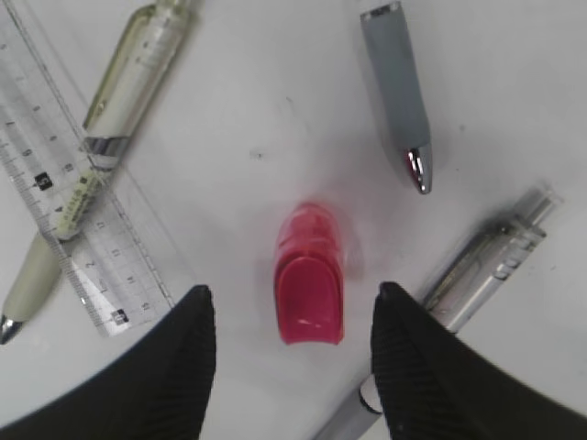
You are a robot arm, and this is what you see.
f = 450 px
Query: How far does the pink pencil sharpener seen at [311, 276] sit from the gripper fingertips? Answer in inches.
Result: 0.3 inches.
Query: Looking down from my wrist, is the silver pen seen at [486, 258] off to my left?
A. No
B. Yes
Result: A
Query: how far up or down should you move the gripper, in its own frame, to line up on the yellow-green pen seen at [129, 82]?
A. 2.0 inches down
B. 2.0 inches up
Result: B
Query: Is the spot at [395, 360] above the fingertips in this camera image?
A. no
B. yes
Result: A
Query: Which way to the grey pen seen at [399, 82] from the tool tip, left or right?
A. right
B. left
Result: A
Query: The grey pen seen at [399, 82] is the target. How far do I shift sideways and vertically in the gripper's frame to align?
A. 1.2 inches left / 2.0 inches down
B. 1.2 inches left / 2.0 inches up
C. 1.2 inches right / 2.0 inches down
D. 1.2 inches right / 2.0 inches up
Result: D
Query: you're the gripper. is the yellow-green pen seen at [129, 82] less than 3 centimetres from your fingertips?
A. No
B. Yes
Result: A
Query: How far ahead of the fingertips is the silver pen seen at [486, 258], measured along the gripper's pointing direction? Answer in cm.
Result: 2.2 centimetres.
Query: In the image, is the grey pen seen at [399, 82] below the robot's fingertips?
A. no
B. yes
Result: A
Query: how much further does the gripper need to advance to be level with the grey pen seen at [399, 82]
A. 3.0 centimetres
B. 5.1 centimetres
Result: A
